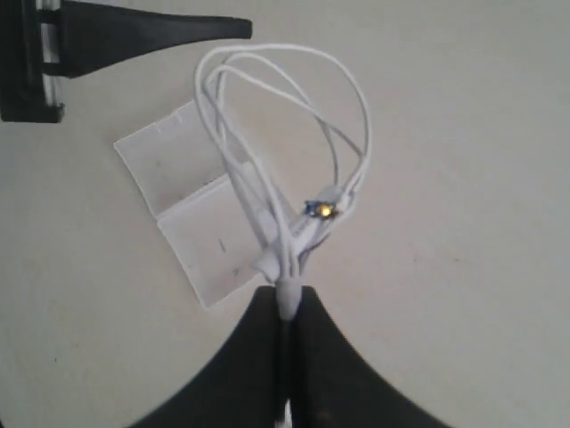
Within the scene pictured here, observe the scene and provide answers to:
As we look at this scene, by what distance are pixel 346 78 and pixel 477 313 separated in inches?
9.98

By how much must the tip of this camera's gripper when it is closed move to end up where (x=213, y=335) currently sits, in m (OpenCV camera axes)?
(-0.056, 0.080, 0.235)

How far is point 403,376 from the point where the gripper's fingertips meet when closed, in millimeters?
248

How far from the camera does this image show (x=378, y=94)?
1.436 feet

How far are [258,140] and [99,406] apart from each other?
261 millimetres

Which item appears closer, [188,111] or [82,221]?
[82,221]

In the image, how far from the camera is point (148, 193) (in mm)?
415

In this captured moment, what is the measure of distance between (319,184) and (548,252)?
0.636 ft

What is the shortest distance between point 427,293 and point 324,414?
0.311 metres

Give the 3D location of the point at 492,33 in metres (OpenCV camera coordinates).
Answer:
(0.214, -0.167, 0.455)

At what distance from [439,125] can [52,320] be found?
38.5 centimetres

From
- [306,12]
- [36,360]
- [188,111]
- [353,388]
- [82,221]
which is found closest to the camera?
[353,388]

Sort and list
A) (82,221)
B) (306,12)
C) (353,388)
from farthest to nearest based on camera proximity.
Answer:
1. (306,12)
2. (82,221)
3. (353,388)

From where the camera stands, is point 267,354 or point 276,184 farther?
point 276,184

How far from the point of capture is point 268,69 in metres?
0.465

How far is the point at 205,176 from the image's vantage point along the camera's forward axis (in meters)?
0.417

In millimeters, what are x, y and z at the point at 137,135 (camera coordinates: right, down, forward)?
(-146, -61, 442)

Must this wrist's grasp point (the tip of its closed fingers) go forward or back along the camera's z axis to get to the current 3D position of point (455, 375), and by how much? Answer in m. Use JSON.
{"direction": "forward", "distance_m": 0.205}

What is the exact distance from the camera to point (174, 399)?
0.068 metres

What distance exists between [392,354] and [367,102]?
0.769 ft

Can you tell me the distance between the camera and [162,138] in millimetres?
439

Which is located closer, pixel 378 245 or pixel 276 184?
pixel 378 245

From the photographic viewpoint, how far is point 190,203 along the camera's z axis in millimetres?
405

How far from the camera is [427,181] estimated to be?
39.2cm

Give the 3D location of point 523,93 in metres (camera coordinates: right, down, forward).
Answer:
(0.228, -0.098, 0.421)

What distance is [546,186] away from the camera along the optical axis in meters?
0.379

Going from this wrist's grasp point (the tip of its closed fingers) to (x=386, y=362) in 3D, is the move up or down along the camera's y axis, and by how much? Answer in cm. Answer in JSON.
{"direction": "down", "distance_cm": 9.3}
